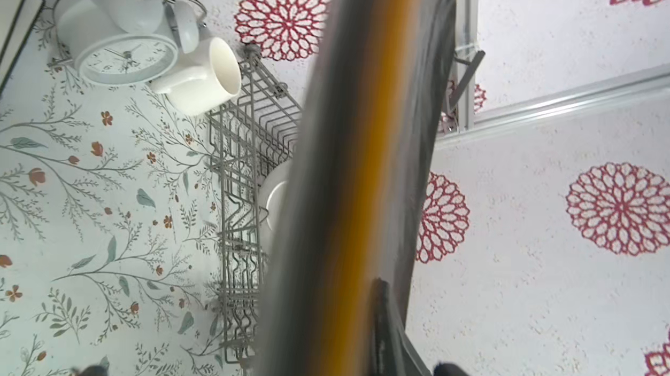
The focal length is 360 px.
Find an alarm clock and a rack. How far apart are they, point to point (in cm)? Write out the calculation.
Alarm clock: pixel (125, 28), depth ≈ 30.6 cm
Rack: pixel (254, 126), depth ≈ 64.4 cm
Gap in the image plane ≈ 8.9 cm
Depth gap = 64.4 - 30.6 = 33.8 cm
Total distance = sqrt(gap in the image plane^2 + depth gap^2) = sqrt(8.9^2 + 33.8^2) = 35.0 cm
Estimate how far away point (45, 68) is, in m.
0.338
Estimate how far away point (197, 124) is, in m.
0.533
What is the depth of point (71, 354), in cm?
31.4
